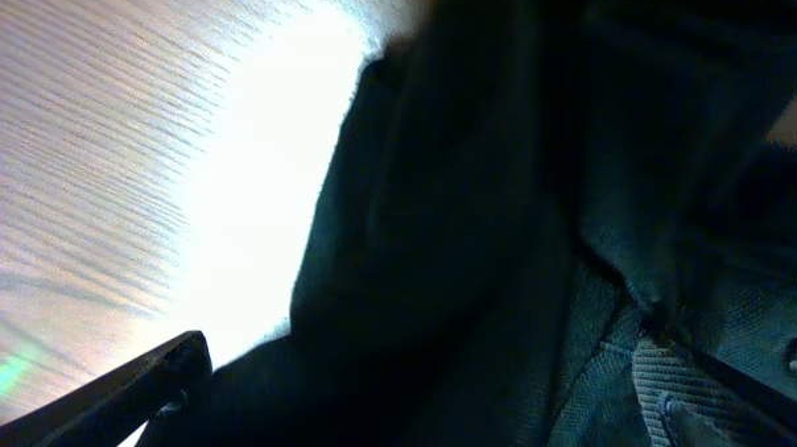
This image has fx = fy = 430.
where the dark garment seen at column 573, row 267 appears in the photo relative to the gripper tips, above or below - above
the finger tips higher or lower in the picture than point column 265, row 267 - lower
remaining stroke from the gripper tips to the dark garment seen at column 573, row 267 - 2.0 in
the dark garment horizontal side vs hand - right
